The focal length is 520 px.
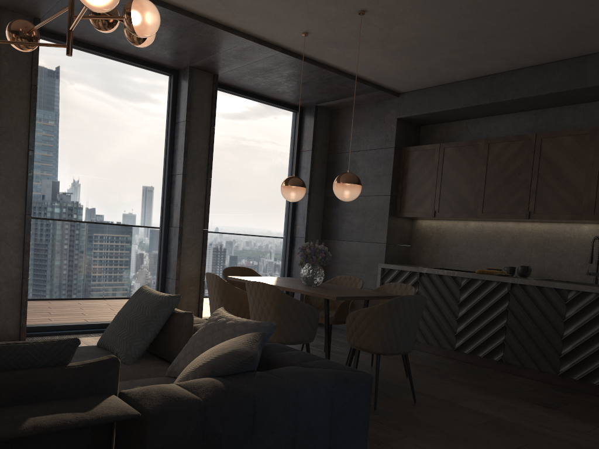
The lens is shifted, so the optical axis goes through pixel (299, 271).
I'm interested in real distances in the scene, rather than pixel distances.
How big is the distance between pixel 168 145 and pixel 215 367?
4.45 meters

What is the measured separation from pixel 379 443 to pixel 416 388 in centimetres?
137

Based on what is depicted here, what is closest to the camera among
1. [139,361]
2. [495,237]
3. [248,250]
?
[139,361]

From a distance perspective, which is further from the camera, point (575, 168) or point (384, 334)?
point (575, 168)

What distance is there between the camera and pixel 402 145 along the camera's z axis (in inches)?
255

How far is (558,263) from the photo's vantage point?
5351mm

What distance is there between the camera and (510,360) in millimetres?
5143

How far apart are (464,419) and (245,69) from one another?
4.28 m

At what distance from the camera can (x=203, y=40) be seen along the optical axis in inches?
196

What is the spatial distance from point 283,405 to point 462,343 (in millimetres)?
3940

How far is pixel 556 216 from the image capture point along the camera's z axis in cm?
504

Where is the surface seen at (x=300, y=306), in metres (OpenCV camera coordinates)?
(0.01, 0.25, 3.76)

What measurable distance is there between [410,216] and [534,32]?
8.16ft

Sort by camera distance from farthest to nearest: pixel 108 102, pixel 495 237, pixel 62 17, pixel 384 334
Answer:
pixel 495 237 > pixel 108 102 > pixel 62 17 > pixel 384 334

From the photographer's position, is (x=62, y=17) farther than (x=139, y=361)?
Yes

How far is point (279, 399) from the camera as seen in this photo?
2.01m

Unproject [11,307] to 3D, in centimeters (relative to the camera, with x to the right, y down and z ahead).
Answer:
(-271, 34, 486)

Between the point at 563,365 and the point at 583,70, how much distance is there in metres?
2.72

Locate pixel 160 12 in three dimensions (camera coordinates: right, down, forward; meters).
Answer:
(-1.19, -2.22, 4.41)

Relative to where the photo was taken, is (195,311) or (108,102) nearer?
(108,102)

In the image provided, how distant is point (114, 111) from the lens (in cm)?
557

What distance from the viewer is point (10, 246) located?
4801 mm

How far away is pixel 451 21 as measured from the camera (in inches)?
168
